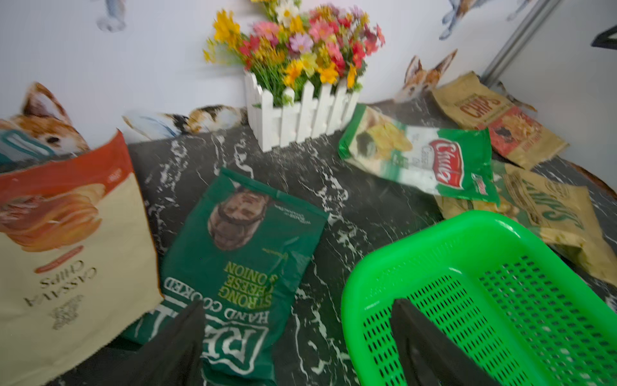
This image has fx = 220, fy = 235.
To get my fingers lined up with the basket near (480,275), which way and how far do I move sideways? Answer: right: 10.0 in
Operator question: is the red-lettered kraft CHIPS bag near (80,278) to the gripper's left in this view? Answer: yes
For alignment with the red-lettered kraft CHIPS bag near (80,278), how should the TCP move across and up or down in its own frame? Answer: left: 10.3 in, down: 4.5 in
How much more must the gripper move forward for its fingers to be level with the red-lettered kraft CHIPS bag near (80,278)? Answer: about 4.7 in
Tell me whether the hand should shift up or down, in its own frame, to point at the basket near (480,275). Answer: down
